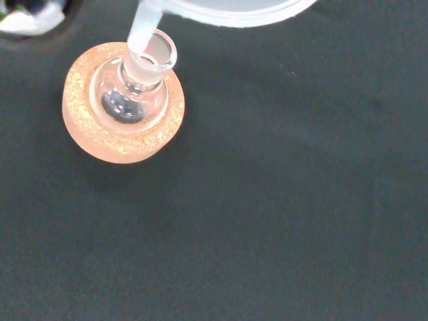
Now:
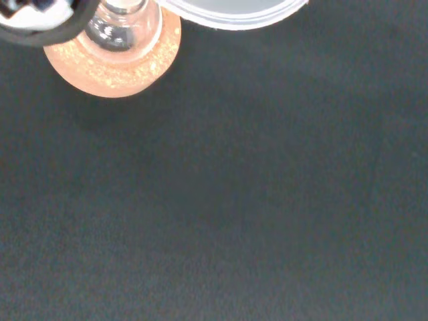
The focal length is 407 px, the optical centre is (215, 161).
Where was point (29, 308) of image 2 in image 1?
out of view
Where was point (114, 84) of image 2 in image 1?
[126, 151]
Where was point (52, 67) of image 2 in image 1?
[71, 138]
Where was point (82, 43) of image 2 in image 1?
[99, 117]
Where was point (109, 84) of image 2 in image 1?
[121, 151]
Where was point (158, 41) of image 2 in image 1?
[164, 115]
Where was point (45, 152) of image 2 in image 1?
[61, 213]
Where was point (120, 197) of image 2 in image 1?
[127, 255]
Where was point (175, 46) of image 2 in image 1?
[179, 118]
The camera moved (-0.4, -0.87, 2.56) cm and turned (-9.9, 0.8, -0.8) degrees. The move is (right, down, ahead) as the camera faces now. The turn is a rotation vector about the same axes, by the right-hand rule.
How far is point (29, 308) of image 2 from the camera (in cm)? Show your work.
In image 1: out of view, so can't triangulate
Depth by eye ~ 23.8 cm
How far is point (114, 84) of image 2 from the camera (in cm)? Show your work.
In image 1: (126, 151)
Lens distortion: small
Corrected for the turn = (126, 151) rotated by (9.9, -0.8, 0.8) degrees = (119, 78)
Parallax in y = 78 - 84 = -6 px, too small to triangulate
Depth by eye ~ 23.5 cm
